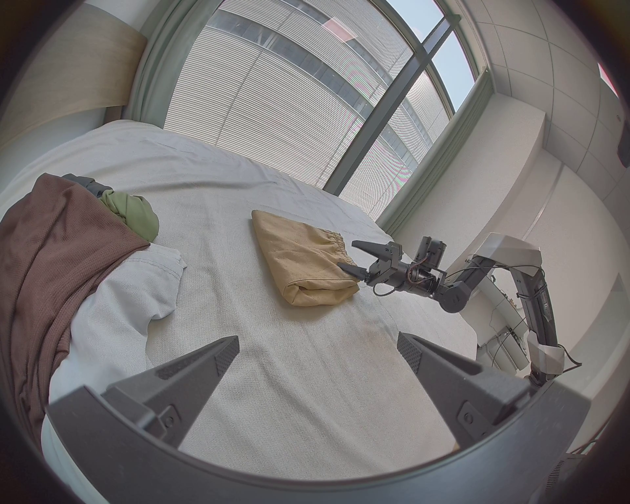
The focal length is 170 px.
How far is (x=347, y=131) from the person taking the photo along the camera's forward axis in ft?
3.869

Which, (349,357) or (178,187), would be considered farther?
(178,187)

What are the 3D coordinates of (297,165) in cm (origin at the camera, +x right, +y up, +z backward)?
(-13.6, 66.5, -121.0)

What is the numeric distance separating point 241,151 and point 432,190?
2.041 metres

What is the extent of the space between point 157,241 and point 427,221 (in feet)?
7.313

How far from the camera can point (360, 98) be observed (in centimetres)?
102.1

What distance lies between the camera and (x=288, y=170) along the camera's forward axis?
1.208 metres

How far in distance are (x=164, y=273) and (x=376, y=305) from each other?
1.443ft

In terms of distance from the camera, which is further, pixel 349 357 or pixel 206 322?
pixel 349 357

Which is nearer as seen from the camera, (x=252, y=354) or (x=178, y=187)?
(x=252, y=354)

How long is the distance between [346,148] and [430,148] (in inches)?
39.66

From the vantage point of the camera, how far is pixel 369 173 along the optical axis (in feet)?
4.795

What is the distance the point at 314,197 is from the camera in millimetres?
949

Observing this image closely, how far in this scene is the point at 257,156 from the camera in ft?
3.425

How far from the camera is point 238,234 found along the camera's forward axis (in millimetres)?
339

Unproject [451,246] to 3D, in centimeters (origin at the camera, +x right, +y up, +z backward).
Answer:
(148.5, 7.1, -155.6)

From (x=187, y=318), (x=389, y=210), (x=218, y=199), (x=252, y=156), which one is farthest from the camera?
(x=389, y=210)

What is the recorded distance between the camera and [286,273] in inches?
10.67

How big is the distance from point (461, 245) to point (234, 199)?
6.838ft

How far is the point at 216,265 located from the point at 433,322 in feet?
2.281

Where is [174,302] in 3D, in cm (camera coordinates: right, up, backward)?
(-16.7, -5.8, -16.3)

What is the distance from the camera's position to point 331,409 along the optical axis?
0.565 ft

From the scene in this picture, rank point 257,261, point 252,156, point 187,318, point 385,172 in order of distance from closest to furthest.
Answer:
point 187,318
point 257,261
point 252,156
point 385,172
